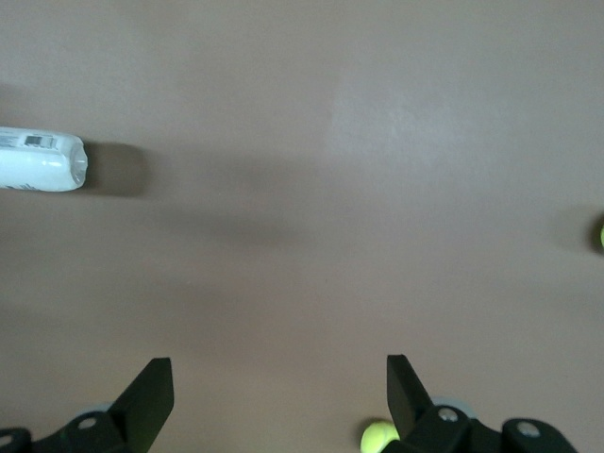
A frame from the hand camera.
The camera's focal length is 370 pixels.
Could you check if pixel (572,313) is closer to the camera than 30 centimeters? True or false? False
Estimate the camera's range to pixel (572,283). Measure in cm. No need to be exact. 51 centimeters.
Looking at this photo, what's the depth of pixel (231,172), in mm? 518 millimeters from the camera.
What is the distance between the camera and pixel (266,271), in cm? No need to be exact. Roughly 55 centimeters from the viewpoint.
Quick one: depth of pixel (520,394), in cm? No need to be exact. 56 centimeters from the camera.
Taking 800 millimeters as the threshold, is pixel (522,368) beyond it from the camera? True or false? False
